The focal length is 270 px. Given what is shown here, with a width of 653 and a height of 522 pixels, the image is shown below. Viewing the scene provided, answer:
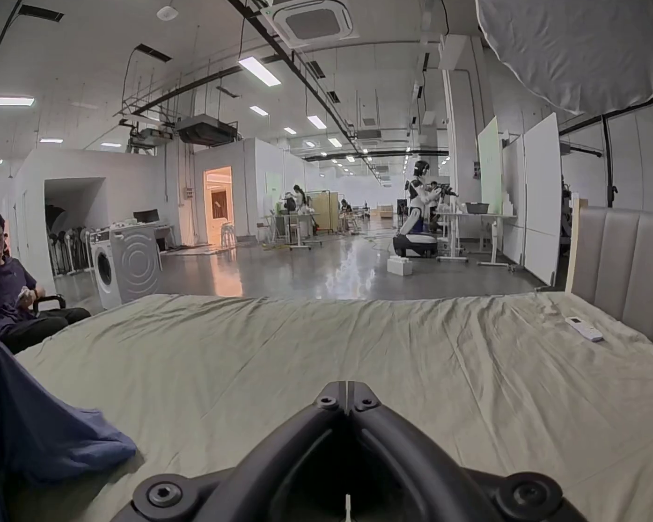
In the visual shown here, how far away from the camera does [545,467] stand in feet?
0.647

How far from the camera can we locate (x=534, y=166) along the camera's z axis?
2265 mm

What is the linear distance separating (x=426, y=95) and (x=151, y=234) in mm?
6890

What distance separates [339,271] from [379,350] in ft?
9.746

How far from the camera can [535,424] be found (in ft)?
0.914

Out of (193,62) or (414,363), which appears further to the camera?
(193,62)

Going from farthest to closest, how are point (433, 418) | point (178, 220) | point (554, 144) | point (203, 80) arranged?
point (178, 220) > point (203, 80) > point (554, 144) > point (433, 418)

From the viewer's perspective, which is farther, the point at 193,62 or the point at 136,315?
the point at 193,62

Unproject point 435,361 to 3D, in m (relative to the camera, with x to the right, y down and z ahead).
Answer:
(0.235, 0.219, 0.517)

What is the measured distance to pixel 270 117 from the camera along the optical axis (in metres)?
7.172

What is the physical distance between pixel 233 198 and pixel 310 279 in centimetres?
496.4

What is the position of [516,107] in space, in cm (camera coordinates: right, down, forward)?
(470.8, -399.9, 486.3)

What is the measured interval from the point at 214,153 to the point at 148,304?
286.85 inches

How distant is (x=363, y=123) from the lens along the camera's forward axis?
288.58 inches

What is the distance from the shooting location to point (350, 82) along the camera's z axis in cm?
617.4

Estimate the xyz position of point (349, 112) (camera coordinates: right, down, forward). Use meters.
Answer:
(0.642, -4.532, 7.316)

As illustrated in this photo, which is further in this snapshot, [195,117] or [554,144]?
[195,117]

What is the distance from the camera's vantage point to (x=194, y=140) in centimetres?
627.9

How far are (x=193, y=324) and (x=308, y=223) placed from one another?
5.999m

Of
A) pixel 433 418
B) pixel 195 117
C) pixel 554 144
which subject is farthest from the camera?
pixel 195 117

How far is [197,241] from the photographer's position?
7297 mm

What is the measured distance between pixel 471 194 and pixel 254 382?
18.507ft

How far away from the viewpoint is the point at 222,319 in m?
0.837
